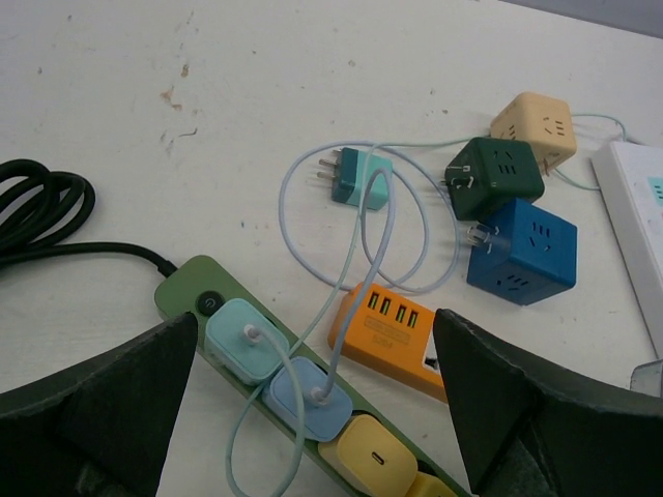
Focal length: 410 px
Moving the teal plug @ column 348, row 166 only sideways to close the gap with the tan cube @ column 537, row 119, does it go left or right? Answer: right
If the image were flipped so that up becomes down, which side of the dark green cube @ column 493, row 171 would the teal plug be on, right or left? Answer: left
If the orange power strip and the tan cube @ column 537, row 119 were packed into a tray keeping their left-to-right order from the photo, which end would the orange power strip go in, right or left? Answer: left
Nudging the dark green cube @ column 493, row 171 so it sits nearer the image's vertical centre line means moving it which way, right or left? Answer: left
